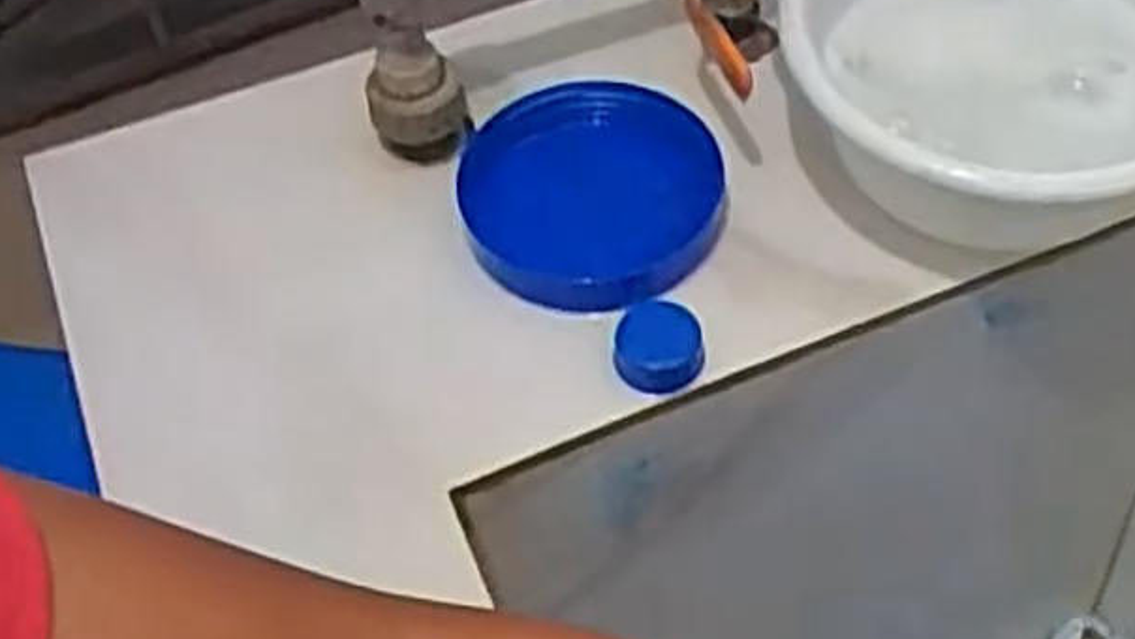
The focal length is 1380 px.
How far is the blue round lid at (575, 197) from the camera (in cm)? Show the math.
Opposite edges: (455, 197), (726, 197)
Real span: about 12.7 cm
Span in the image = 726 - 455 = 271 px
Depth = focal length * real span / span in the image = 1380 * 12.7 / 271 = 64.7 cm
